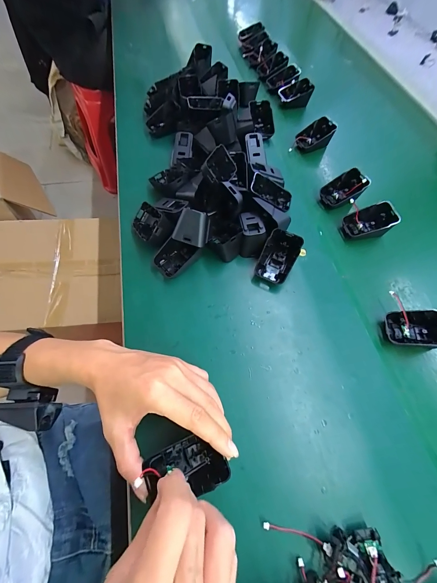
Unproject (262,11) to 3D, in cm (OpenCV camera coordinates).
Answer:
(20.8, -132.9, 118.1)

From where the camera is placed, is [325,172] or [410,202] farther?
[410,202]

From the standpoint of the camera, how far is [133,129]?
507mm

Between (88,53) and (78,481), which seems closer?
(78,481)

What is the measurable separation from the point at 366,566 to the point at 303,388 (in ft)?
0.467

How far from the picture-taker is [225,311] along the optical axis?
0.321 metres

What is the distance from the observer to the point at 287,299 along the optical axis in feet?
1.079

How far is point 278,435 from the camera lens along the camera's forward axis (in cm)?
25.8

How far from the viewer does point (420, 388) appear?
0.956ft

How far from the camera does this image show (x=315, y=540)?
0.711 feet

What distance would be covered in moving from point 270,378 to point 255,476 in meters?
0.094

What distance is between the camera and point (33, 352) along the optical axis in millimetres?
263

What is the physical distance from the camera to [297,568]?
0.691 ft

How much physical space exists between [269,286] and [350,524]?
25.1 centimetres

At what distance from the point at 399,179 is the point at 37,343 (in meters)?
0.965

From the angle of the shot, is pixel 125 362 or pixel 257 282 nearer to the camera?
pixel 125 362

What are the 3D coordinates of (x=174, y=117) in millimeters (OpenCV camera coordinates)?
(-80, -320, 456)

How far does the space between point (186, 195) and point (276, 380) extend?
0.279m

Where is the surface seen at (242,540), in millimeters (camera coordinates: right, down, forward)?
(21, 215, 215)

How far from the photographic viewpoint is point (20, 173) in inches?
41.80

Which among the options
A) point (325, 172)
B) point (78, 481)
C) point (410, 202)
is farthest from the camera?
point (410, 202)

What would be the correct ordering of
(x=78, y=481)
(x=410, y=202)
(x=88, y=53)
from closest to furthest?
1. (x=78, y=481)
2. (x=410, y=202)
3. (x=88, y=53)

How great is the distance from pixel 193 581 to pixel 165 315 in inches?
8.94
